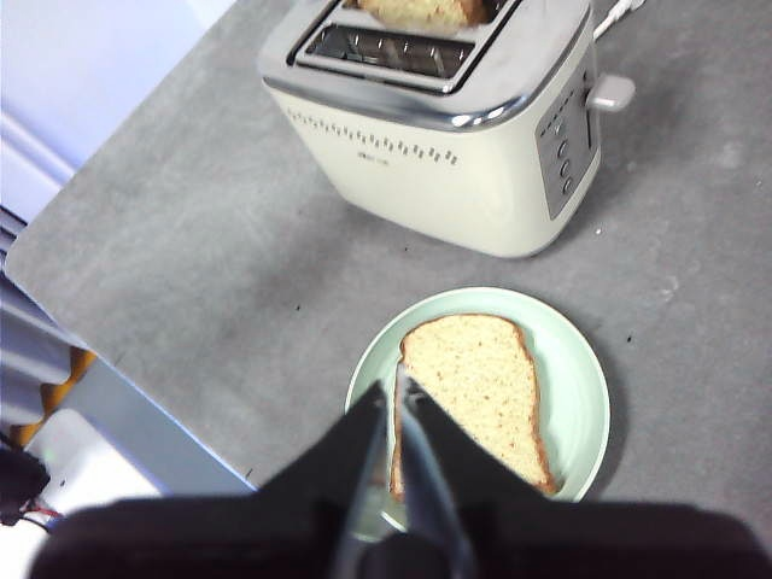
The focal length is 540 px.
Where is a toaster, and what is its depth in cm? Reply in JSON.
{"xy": [460, 135], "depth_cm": 34.8}
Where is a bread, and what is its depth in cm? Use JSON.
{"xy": [471, 358], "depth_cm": 43.1}
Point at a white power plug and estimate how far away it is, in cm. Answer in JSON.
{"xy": [607, 23], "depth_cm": 57.9}
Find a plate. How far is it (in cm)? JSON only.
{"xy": [574, 415], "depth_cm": 40.1}
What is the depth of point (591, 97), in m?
0.383
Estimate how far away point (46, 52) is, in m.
1.249
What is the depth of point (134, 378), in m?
0.571
